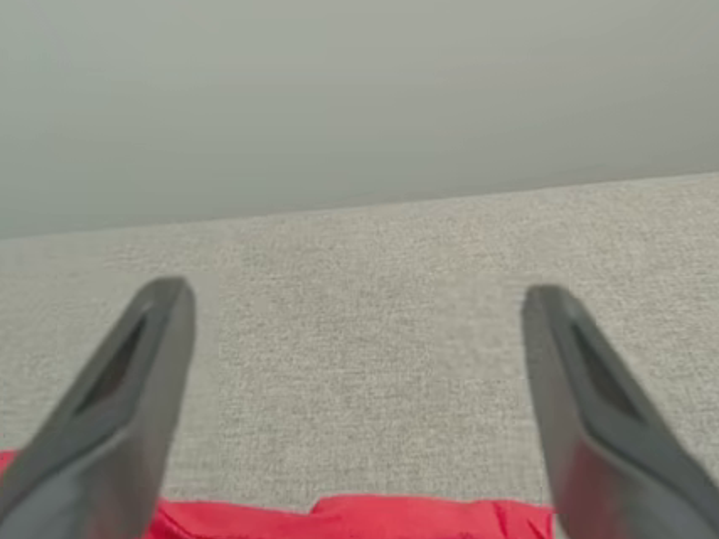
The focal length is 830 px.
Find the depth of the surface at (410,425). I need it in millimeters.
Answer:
The depth is 306 mm.
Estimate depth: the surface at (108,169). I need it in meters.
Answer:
The depth is 0.68 m.
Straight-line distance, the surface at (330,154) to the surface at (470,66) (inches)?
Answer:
They're about 5 in apart.
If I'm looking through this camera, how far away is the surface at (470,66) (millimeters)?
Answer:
About 601 mm from the camera.
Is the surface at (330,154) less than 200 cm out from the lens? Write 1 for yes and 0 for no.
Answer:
1
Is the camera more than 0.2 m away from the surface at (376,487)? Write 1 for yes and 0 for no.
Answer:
1
